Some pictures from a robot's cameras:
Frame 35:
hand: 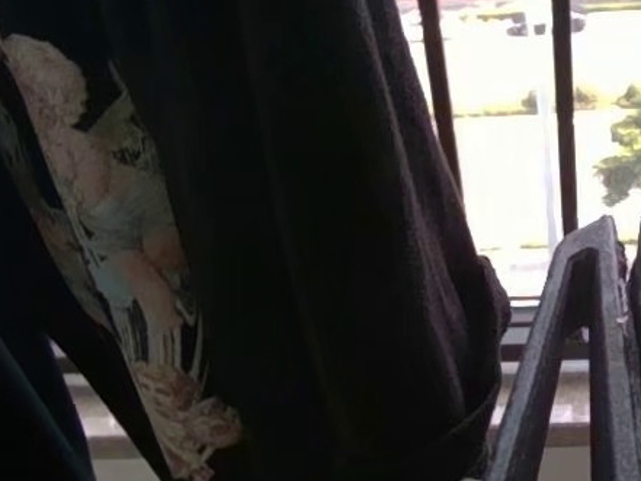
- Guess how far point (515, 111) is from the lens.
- 98.8 cm
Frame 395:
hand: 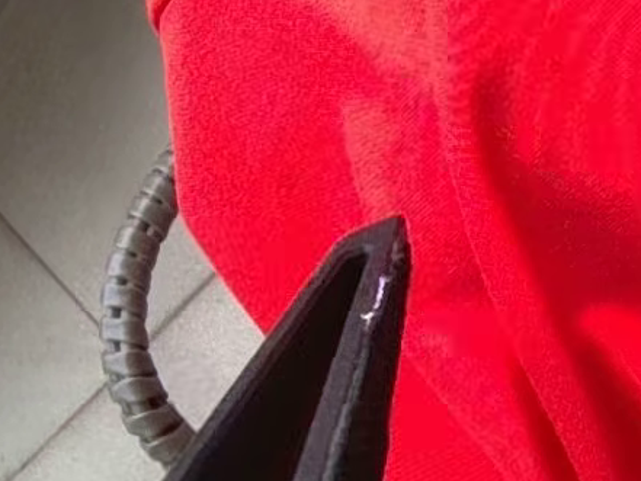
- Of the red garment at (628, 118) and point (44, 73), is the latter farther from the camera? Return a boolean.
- True
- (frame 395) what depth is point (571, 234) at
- 13.5 cm
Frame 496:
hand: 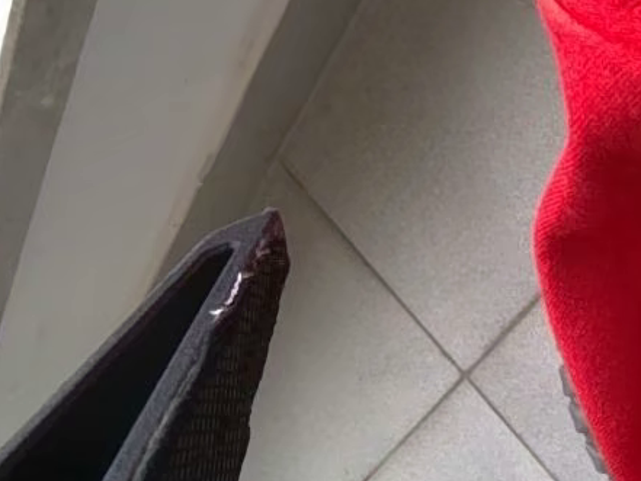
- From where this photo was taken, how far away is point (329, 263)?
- 82.9 cm
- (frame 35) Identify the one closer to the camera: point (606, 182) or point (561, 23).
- Point (561, 23)
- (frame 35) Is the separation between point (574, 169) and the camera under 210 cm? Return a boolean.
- True
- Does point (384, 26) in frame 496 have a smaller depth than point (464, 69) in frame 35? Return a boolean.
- True
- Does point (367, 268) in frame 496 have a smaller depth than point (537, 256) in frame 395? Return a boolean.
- False
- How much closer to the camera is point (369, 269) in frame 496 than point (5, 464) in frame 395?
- 17.6 cm
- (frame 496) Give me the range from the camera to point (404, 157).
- 72.3 cm
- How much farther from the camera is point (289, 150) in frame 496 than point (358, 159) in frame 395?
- 64.9 cm
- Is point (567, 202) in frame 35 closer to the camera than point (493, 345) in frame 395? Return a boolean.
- False
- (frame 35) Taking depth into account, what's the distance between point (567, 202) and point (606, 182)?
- 5.3 cm
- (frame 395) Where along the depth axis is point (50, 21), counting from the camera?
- 74.4 cm
